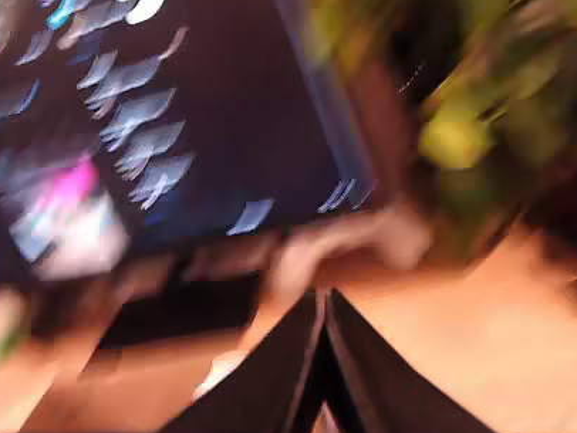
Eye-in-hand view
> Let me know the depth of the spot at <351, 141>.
Roughly 51 cm from the viewpoint.
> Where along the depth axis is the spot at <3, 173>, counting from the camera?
Around 60 cm.
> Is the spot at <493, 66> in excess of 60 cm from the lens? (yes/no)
No.
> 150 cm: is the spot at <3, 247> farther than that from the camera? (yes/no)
No.
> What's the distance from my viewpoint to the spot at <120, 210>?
Somewhere near 59 cm.
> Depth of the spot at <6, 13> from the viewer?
Its depth is about 53 cm.
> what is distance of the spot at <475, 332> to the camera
53 cm, roughly.
